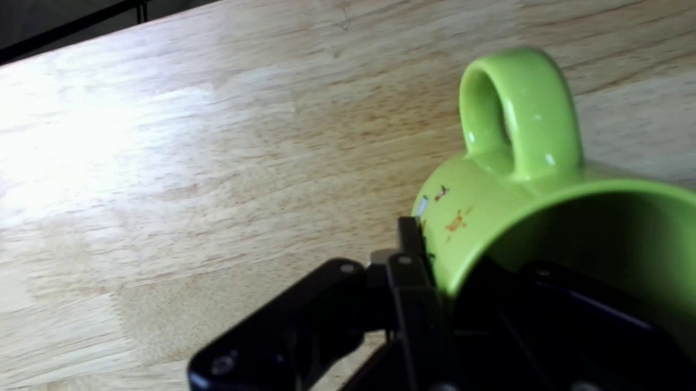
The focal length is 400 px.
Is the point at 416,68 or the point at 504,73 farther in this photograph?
the point at 416,68

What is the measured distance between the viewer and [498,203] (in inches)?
4.50

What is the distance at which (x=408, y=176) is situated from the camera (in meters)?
0.208

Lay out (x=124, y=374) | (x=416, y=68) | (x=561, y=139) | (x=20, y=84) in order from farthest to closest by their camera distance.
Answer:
(x=124, y=374) > (x=20, y=84) > (x=416, y=68) > (x=561, y=139)

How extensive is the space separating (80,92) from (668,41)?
295mm

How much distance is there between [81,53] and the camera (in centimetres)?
21.3

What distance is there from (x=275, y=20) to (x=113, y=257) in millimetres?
164

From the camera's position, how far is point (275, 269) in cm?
22.5

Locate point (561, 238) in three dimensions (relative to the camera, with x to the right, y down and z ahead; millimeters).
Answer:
(98, 19, 185)

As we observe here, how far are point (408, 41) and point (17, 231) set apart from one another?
25.0cm

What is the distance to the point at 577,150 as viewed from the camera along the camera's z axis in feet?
0.375

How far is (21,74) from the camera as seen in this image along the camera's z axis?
21.9 cm

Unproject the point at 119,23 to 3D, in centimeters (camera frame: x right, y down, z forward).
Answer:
(-43.6, -33.2, 75.6)

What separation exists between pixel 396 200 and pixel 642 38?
136mm

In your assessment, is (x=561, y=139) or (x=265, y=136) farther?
(x=265, y=136)

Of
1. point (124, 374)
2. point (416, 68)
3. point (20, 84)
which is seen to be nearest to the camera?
point (416, 68)

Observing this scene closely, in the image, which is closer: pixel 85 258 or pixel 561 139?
pixel 561 139

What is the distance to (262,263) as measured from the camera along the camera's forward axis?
225 millimetres

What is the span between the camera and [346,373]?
117mm

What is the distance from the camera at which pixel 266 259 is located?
22.5cm

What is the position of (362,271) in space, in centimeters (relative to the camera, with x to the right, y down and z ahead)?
(0.4, 2.2, 12.1)

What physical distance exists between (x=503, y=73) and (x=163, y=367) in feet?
0.814
